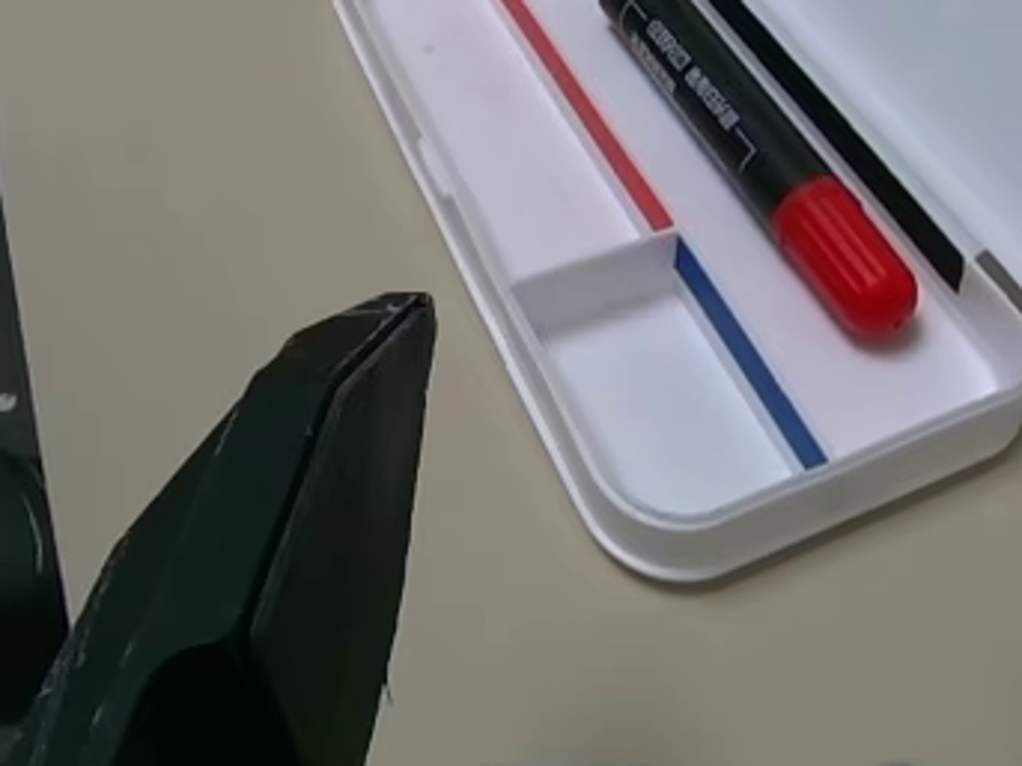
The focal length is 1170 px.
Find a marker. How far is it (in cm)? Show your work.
Pixel: (779, 177)
Opposite edges: (722, 169), (786, 120)
Size in pixels = √((786 − 722)² + (169 − 120)²) = 81 px
Physical size ≈ 1.7 cm
Distance from the camera = focal length × physical size / size in pixels = 1170 × 1.7 / 81 = 24.6 cm
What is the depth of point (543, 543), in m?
0.20
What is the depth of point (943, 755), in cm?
17.4
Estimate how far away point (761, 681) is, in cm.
18.1
